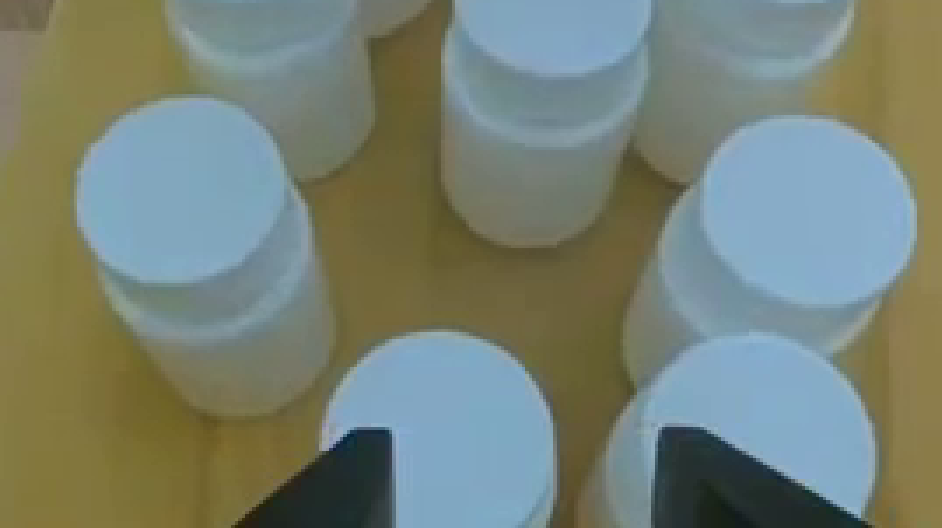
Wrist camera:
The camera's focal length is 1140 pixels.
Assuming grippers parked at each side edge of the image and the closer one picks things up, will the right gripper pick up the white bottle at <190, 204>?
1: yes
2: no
2

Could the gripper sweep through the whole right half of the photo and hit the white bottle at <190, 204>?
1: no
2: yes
1

